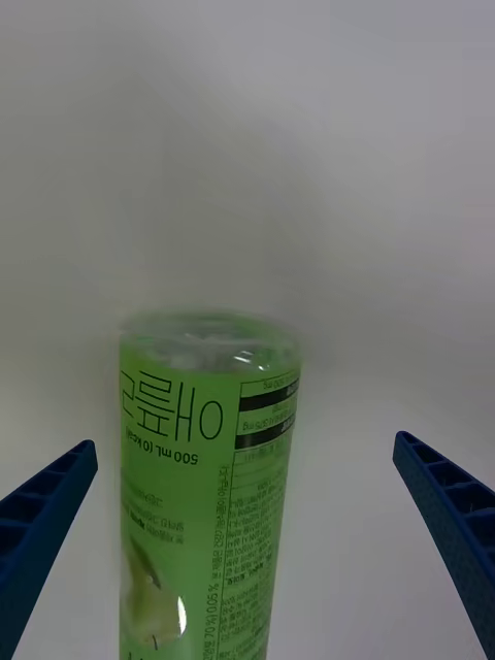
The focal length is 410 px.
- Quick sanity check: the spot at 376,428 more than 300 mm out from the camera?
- no
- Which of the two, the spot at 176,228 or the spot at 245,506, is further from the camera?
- the spot at 176,228
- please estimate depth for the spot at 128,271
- 173 mm
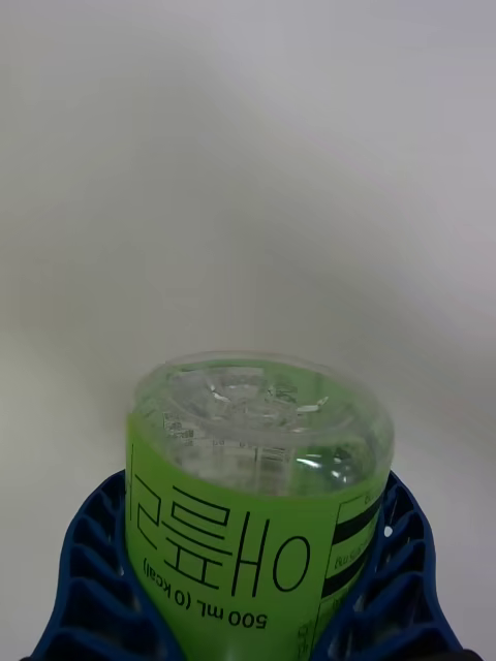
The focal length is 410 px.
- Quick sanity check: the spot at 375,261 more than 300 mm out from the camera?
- no
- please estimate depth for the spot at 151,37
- 170 mm
